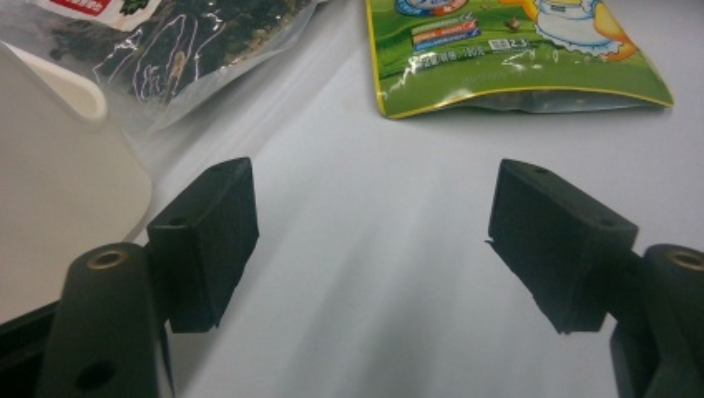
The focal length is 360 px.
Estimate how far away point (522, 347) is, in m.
0.125
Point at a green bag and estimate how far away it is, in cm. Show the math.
Position in the image: (513, 57)
Opposite edges: (373, 60), (638, 49)
Apparent size = sqrt((638 - 373)^2 + (60 - 49)^2) = 265 px
Real size: about 13.8 cm
Depth = focal length * real size / apparent size = 360 * 13.8 / 265 = 18.7 cm
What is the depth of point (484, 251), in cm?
14.5
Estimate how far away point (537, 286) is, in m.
0.086
